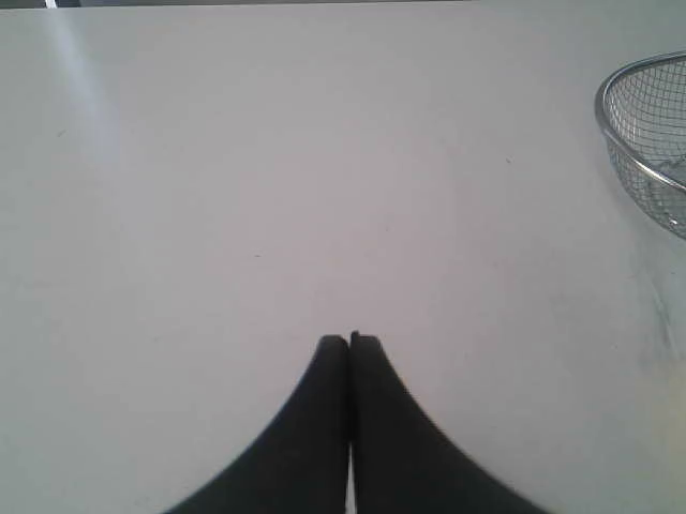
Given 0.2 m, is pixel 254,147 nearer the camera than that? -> No
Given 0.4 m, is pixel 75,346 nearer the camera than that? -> Yes
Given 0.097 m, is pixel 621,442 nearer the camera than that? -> No
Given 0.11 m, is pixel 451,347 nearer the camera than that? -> No
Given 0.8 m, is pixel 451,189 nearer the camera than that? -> Yes
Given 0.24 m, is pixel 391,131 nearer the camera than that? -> No
